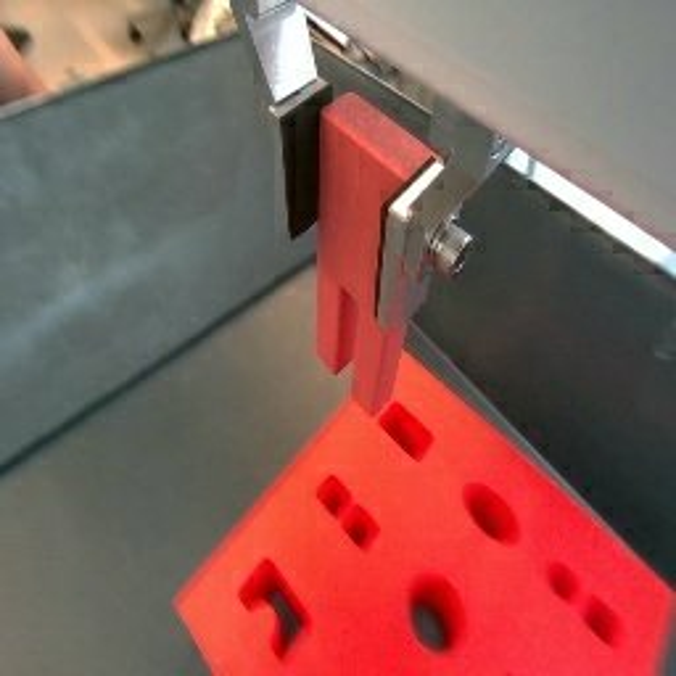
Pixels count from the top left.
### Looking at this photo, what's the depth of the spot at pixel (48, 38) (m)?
It's about 1.151 metres away.

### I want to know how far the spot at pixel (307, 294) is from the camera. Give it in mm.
The camera is 467 millimetres from the spot at pixel (307, 294).

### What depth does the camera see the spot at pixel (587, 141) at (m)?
That's 0.064 metres.

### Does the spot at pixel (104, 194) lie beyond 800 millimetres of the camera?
no

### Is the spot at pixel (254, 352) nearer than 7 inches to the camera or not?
no

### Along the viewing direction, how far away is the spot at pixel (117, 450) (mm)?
About 368 millimetres.

